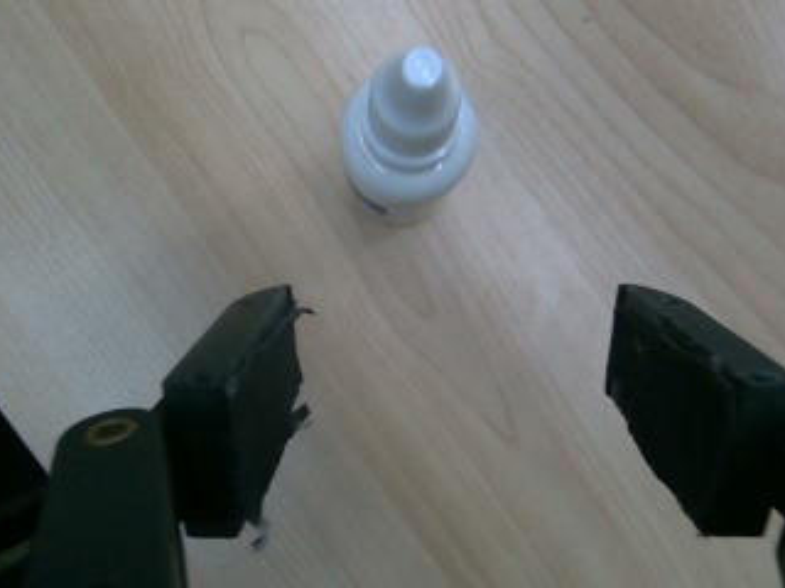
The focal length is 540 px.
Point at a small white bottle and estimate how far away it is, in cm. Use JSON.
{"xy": [410, 123], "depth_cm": 9.1}
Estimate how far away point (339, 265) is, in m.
0.163
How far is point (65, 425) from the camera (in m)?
0.160
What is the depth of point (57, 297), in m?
0.159
